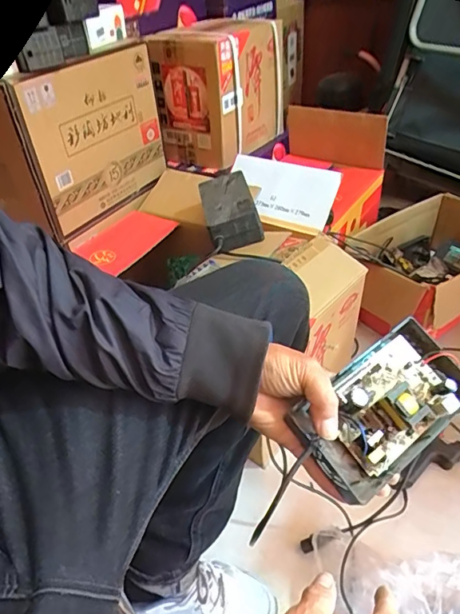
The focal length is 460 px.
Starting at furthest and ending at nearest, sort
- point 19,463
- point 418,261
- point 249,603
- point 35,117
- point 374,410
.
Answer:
point 418,261
point 35,117
point 249,603
point 374,410
point 19,463

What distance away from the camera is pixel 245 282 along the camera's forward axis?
19.93 inches

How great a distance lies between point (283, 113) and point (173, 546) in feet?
3.442

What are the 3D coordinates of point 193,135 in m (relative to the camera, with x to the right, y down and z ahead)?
(-0.087, -0.411, 1.110)

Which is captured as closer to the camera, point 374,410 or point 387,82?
point 374,410

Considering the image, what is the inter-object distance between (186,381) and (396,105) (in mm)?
1171

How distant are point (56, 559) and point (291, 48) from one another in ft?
5.383

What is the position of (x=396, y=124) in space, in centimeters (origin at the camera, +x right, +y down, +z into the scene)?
(45.9, -50.3, 127.5)

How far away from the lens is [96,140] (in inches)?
37.58

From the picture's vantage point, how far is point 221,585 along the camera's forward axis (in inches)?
25.93

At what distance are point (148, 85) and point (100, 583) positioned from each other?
974mm

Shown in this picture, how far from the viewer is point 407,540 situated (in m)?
0.770

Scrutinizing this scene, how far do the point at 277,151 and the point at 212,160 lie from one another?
22.8cm

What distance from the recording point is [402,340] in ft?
1.539

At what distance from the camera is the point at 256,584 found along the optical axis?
688mm

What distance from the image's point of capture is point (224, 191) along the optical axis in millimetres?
952

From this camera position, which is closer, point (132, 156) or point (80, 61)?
point (80, 61)

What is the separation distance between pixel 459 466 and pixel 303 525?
0.310 metres

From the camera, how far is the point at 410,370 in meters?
0.455

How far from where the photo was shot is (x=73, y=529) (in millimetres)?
351

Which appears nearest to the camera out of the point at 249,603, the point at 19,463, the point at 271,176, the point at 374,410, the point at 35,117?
the point at 19,463

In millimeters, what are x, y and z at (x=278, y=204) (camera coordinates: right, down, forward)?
(106, -226, 1017)
